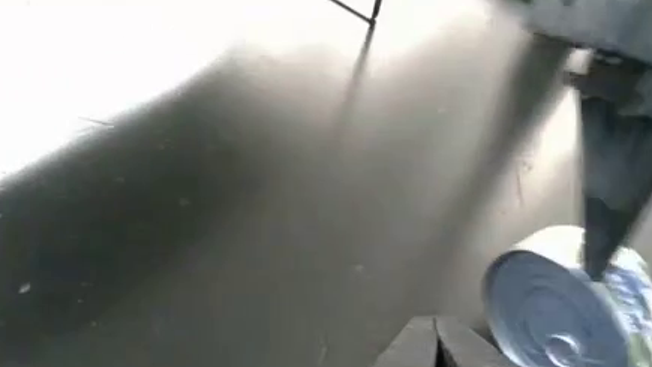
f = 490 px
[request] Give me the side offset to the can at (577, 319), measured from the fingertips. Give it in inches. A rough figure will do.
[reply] Right: 3 in
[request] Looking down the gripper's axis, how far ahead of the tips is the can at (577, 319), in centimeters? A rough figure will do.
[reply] 9 cm
